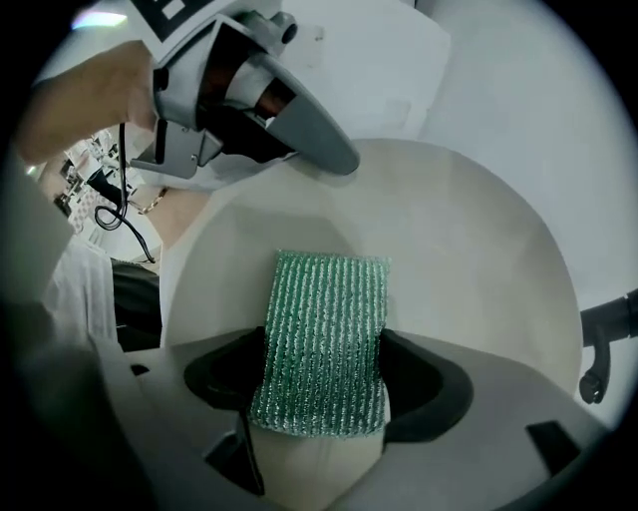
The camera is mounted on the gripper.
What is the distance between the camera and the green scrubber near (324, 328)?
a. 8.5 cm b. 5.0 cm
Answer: a
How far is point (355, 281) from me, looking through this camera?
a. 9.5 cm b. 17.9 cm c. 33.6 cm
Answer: a
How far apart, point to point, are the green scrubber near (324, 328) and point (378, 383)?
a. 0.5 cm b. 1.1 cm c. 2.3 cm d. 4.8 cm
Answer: d
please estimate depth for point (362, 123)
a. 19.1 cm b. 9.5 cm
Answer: a
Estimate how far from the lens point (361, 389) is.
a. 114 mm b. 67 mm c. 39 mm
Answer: b
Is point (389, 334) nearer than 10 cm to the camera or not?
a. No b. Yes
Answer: b
